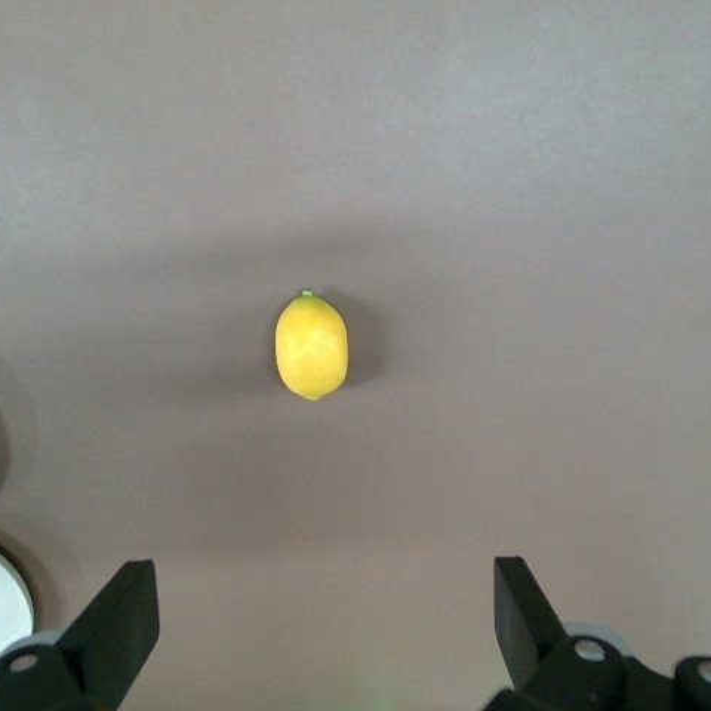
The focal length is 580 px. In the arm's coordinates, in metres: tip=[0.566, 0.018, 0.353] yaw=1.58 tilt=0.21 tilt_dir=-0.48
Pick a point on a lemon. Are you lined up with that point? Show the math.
Lemon: at (311, 345)
Going straight down, the gripper lands at: (388, 305)
Gap right in the picture ≈ -0.059 m
Gap up in the picture ≈ -0.021 m
Picture right, in the arm's axes = (cos(yaw), sin(yaw)) = (cos(1.58), sin(1.58)) = (-0.009, 1.000)
Picture up, in the arm's axes = (-sin(yaw), cos(yaw)) = (-1.000, -0.009)
Move = gap right × picture right + gap up × picture up = -0.059 × (-0.009, 1.000) + (-0.021) × (-1.000, -0.009) = (0.022, -0.059) m
New position = tip + move = (0.566, 0.018) + (0.022, -0.059) = (0.588, -0.041) m
Distance to move = √(0.022² + (-0.059)²) = 0.063 m
Lined up (within 0.02 m)? 0.063 ≥ 0.02, so no
